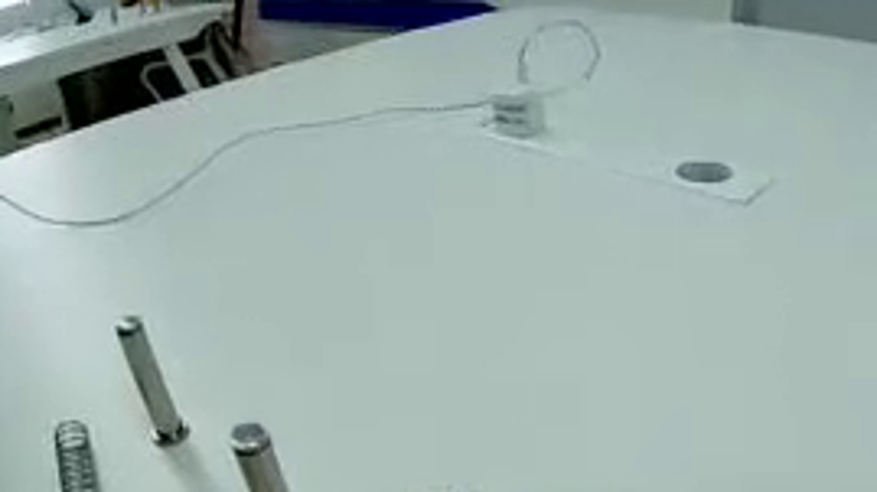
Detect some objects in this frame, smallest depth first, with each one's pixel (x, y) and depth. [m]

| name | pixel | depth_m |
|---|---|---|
| metal pin | [167, 425] | 0.256 |
| gray mesh chair | [210, 57] | 2.510 |

